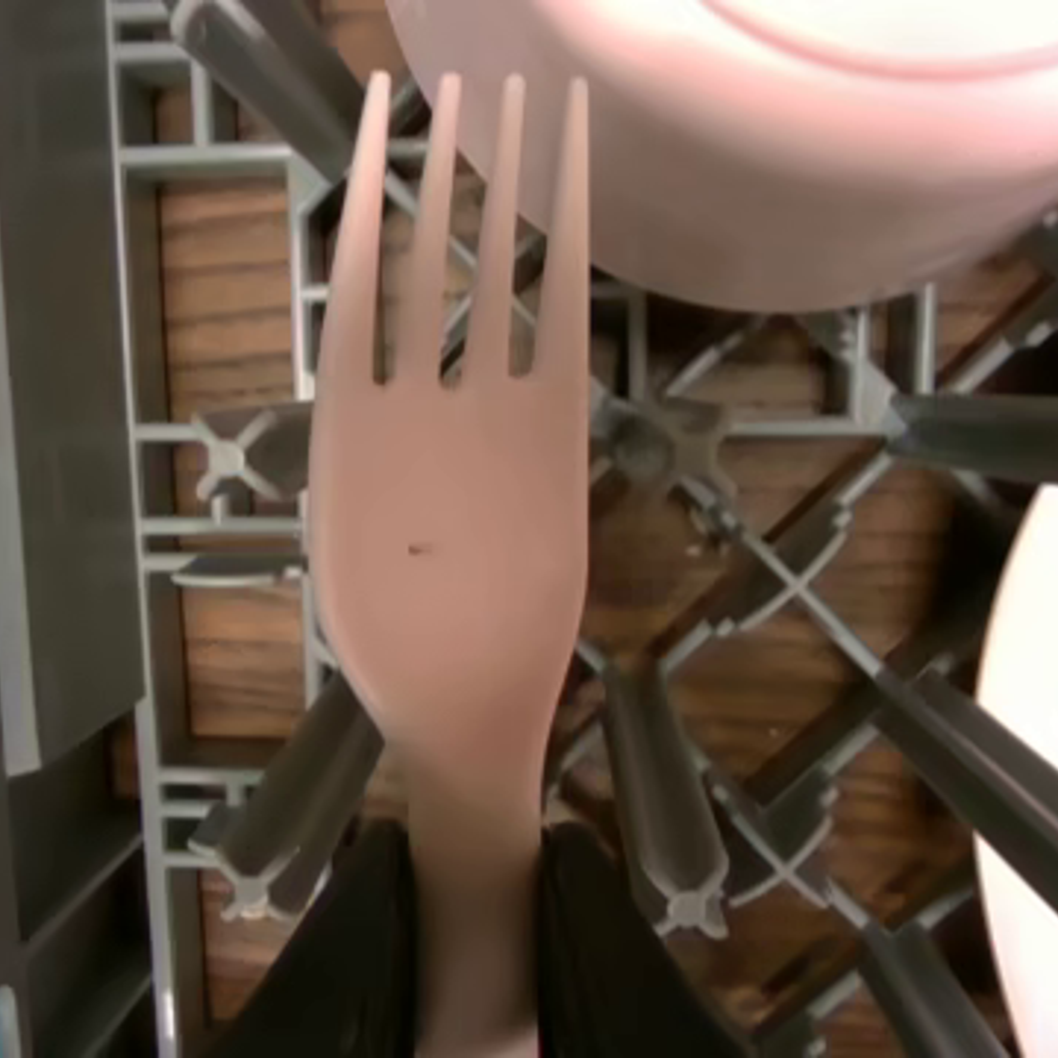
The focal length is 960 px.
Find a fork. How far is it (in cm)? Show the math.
Pixel: (451, 456)
Endpoints: (311, 562), (584, 567)
Apparent size = sqrt((584 - 311)^2 + (567 - 562)^2) = 273 px
Real size: about 2.4 cm
Distance = focal length * real size / apparent size = 960 * 2.4 / 273 = 8.4 cm
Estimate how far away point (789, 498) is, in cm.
18.8
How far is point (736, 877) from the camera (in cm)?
17.5
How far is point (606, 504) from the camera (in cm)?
19.6
